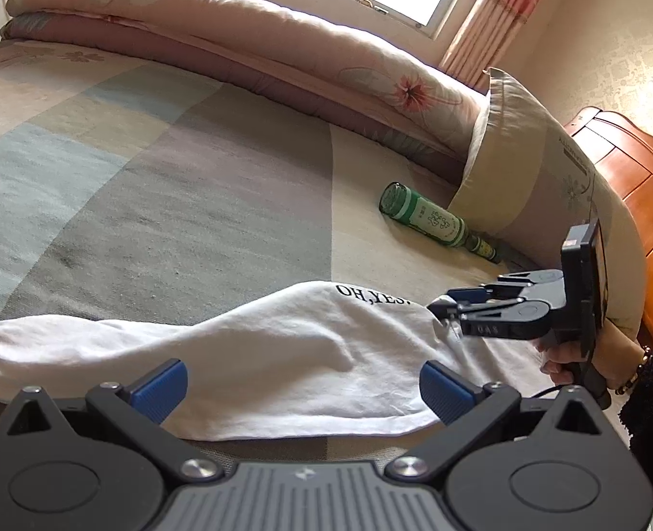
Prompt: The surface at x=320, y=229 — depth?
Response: 39.9 cm

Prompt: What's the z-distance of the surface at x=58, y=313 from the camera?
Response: 18.9 cm

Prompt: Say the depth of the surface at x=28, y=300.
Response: 18.3 cm

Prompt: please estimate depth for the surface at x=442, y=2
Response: 189.7 cm

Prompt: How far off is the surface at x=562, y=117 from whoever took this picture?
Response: 160.0 cm

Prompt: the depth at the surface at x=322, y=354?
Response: 26.0 cm

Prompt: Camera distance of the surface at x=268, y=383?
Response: 22.5 cm

